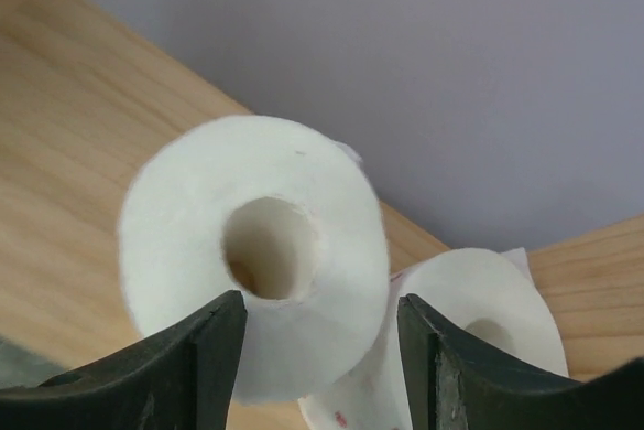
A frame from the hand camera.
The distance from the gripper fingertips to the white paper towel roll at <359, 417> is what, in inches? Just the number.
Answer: 3
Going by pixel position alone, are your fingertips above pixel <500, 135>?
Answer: no
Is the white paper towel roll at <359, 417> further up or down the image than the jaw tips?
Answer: down
